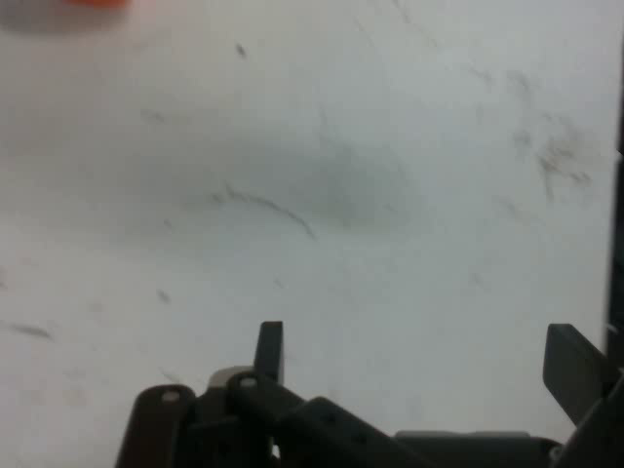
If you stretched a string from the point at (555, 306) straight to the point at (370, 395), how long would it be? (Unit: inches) It's about 4.2in.
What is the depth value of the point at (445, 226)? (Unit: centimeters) Estimated at 29.8cm.
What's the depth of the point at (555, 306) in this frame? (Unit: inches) The point at (555, 306) sits about 12.0in away.
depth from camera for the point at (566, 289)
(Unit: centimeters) Maybe 30.6cm.
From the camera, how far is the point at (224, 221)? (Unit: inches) Its depth is about 11.1in.
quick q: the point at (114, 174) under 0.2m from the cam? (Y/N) N
